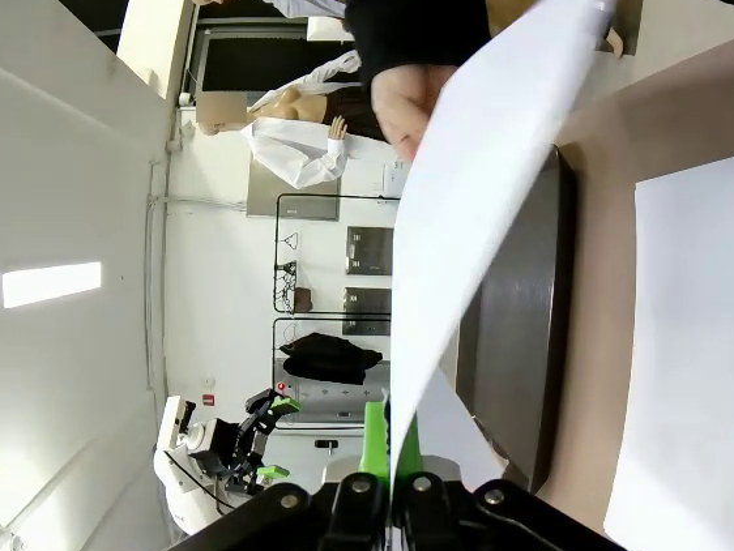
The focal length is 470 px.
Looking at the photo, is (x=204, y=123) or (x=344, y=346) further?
(x=344, y=346)

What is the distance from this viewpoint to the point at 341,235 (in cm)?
432.0

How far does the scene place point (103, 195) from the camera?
3.026 meters

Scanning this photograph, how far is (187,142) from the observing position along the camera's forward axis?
13.818 ft

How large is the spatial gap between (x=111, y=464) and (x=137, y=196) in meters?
2.182

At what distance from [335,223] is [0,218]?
9.612 ft

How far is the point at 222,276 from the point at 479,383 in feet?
12.893

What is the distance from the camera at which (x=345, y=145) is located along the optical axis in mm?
1923

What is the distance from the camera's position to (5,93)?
66.20 inches

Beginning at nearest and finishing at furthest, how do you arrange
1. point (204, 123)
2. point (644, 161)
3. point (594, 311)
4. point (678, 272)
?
point (678, 272) < point (644, 161) < point (594, 311) < point (204, 123)

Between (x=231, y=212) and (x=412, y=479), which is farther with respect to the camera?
(x=231, y=212)

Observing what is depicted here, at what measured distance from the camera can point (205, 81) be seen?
439.1 centimetres

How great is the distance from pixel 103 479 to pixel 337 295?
8.489 feet

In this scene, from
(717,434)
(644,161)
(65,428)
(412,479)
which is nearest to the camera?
(412,479)

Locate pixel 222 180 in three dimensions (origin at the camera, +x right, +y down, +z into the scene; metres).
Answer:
(-1.357, -0.891, 4.244)

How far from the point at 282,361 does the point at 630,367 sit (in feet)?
13.869

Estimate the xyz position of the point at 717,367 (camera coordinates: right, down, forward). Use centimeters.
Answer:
(22.3, 5.7, 23.9)

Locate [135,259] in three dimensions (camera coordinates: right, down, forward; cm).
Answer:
(-197.0, -14.9, 368.6)

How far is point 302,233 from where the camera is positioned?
429.9 centimetres

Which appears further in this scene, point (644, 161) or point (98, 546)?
point (98, 546)

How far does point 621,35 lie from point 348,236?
3.085 m

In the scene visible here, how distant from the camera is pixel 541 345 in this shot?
1.620 feet

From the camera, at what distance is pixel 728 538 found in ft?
0.646
